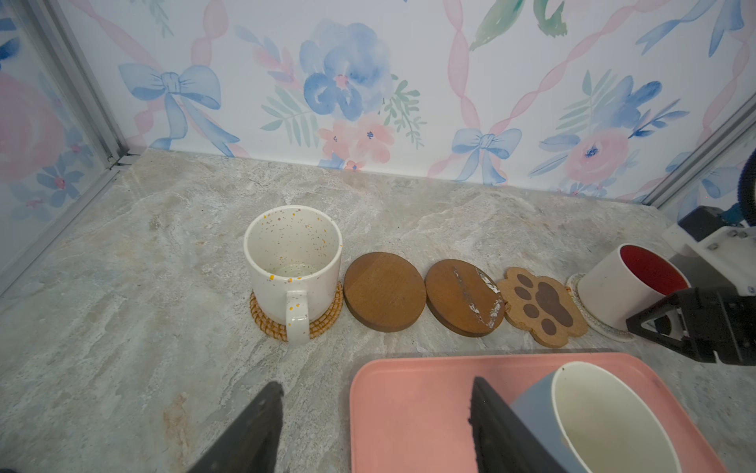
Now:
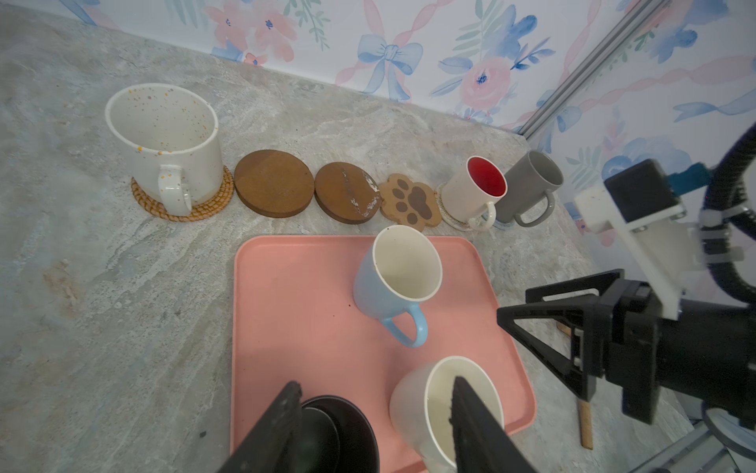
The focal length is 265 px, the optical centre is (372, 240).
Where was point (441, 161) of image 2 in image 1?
[562, 247]
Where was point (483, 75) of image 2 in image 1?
[593, 148]
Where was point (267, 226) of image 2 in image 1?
[379, 343]
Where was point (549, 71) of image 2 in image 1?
[682, 132]
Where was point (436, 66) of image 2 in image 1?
[537, 147]
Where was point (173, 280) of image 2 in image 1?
[283, 421]
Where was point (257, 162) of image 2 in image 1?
[365, 267]
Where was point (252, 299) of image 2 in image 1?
[370, 455]
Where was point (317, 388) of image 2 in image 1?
out of view
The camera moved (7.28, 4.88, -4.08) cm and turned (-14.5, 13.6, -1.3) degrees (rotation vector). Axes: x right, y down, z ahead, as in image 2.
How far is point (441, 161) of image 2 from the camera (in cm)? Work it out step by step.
Same point in image 1: (562, 247)
Lens distortion: small
With the camera's turn undone = (562, 247) rotated by (14.5, -13.6, 1.3) degrees = (483, 185)
Parallax in x = 483 - 441 = 42 px
Pixels from centre = 483 - 372 = 111 px
Depth = (focal length * move right - pixels from centre * move ahead) / parallax = (265 * 7.28 - 111 * (-4.08)) / 42 = (1929.2 - (-452.88)) / 42 = 2382.08 / 42 = 56.7 cm
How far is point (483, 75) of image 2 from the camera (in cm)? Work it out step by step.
Same point in image 1: (593, 148)
Lens distortion: small, but non-square pixels can throw off triangulation
Depth: about 64.3 cm
